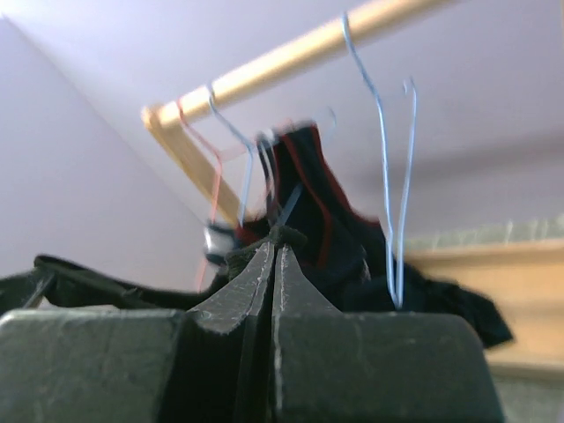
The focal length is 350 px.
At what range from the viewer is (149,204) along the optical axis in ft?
3.180

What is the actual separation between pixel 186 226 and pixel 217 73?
511mm

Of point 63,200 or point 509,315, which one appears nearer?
point 509,315

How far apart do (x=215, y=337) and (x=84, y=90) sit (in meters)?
1.006

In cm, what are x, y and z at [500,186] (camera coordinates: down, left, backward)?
(-4.8, -43.4, -70.1)

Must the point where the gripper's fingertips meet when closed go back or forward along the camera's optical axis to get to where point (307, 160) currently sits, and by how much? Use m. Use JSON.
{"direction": "forward", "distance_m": 0.435}

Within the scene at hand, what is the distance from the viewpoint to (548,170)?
0.649 m

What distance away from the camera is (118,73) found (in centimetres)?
78.8

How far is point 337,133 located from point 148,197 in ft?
1.869

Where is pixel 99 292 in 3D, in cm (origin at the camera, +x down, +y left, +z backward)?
(6.7, 15.5, -28.0)

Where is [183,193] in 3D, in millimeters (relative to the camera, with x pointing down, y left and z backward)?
(-49, 313, -1030)

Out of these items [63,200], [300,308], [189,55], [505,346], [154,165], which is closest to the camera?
[300,308]

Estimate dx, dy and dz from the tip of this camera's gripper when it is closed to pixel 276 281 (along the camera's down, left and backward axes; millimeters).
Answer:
(2, -2, 49)

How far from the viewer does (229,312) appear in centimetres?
7.7

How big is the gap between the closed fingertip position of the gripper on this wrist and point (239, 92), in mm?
343

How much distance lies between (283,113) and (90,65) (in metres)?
0.473

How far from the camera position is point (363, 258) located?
615 millimetres

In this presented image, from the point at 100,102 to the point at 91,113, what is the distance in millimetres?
37

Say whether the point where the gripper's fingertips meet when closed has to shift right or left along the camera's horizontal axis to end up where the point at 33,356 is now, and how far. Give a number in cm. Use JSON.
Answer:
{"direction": "left", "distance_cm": 1.8}

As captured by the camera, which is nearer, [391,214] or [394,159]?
[394,159]

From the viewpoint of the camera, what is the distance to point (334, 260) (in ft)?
1.974

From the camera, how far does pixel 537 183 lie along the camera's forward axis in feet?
2.209

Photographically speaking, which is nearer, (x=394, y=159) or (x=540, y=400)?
(x=540, y=400)

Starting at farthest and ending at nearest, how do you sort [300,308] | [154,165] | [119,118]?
[154,165]
[119,118]
[300,308]

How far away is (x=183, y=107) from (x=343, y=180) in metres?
0.427

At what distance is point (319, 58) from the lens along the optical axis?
380 millimetres

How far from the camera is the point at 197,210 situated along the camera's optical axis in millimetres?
1066
